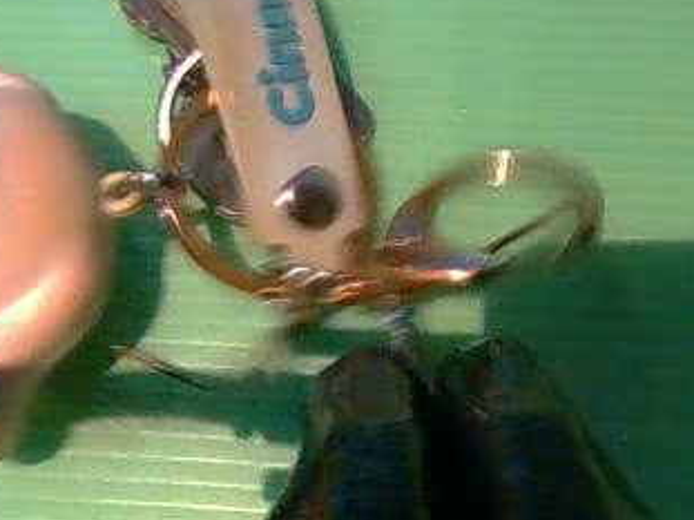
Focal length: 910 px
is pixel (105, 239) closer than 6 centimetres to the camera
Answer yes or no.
no

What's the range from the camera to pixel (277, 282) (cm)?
Approximately 11.2 centimetres.

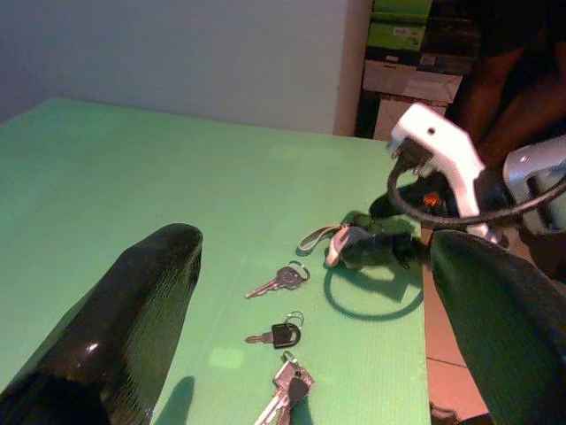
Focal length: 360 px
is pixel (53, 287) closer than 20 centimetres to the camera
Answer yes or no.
no

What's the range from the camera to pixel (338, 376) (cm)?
Approximately 25.2 centimetres.

